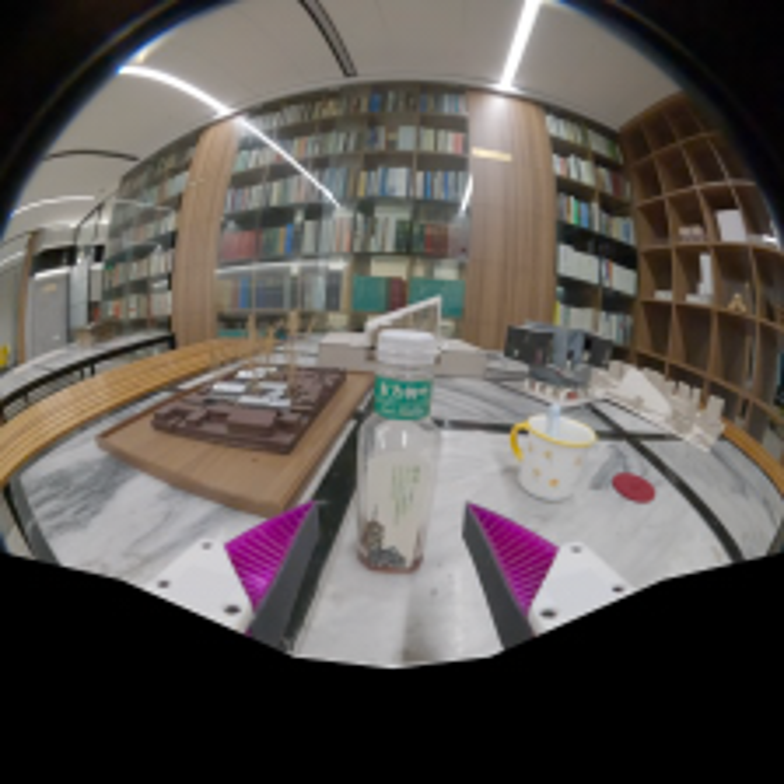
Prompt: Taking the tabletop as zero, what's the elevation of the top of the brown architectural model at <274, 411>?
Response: Approximately 2.3 inches.

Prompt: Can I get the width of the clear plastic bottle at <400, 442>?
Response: Approximately 2.2 inches.

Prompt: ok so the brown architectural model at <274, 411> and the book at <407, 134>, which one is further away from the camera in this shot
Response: The book.

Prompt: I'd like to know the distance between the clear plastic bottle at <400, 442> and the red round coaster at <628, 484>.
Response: Approximately 16.6 inches.

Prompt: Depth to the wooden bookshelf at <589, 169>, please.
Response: Approximately 68.0 inches.

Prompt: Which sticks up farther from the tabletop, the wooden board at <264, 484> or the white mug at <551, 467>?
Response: The white mug.

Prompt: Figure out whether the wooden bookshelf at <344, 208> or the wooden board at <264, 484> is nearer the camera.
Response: The wooden board.

